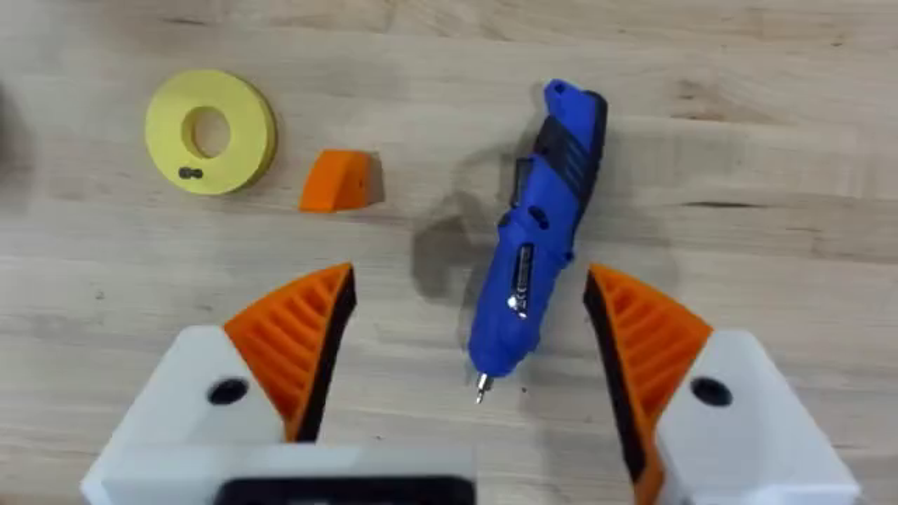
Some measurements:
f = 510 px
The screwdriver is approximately 2.1 inches in width.
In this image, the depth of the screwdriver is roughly 13.5 inches.
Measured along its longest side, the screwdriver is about 8.0 inches.
